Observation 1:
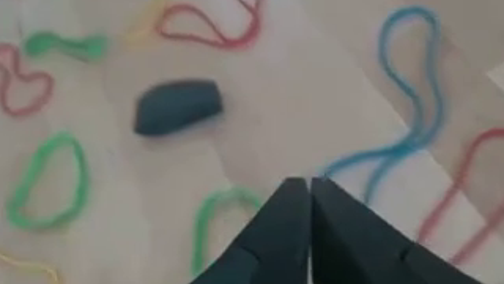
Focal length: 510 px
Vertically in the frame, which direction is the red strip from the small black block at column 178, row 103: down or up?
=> up
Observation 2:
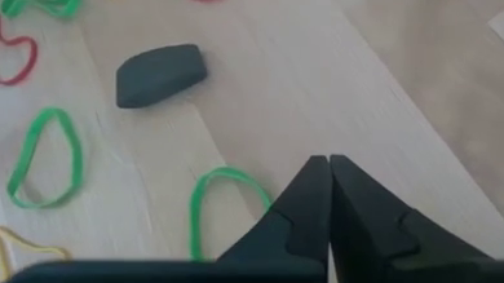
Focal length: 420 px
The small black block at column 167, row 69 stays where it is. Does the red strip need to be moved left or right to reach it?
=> right
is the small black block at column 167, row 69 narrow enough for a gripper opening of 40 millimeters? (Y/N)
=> Y.
